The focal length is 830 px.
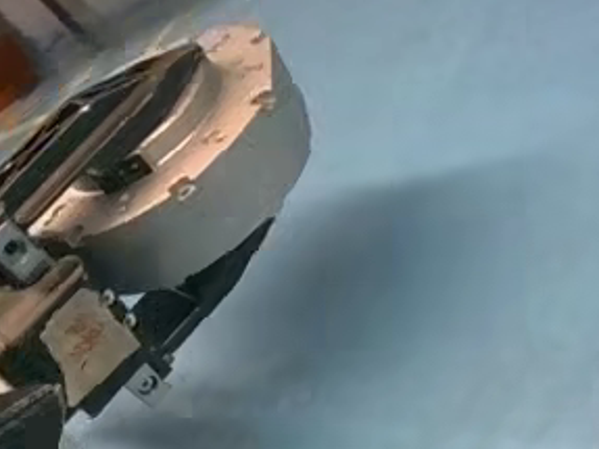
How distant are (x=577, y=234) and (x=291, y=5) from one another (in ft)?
1.18

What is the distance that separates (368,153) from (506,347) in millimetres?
149

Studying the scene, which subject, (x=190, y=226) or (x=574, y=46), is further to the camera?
(x=574, y=46)

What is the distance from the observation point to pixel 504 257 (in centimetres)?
26.7

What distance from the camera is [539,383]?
8.69 inches

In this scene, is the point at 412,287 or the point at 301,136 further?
the point at 412,287

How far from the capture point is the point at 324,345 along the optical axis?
0.29 meters

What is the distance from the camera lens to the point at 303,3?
561 millimetres

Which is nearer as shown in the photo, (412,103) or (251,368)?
(251,368)

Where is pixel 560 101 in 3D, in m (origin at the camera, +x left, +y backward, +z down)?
(-0.093, -0.309, -0.044)

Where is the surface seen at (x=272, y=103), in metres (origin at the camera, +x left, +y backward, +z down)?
(0.007, -0.226, -0.032)

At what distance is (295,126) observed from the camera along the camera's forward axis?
23.6 cm

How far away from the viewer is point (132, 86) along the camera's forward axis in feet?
0.77

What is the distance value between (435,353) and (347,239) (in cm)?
8.7

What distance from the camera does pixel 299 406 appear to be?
273 mm

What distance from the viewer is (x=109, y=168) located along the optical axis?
0.22m

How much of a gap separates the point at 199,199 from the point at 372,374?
8.8 cm

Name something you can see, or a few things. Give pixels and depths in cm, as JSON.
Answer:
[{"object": "housing", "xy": [188, 203], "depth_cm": 21.4}]
